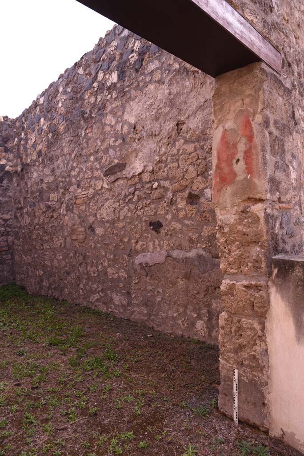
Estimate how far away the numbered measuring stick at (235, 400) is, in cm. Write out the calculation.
Edges: (235, 368), (235, 424)
True size ≈ 34.7 cm
Size in the image = 424 - 368 = 56 px
Focal length ≈ 340 px
Distance from the camera = focal length × true size / size in the image = 340 × 34.7 / 56 = 210.7 cm
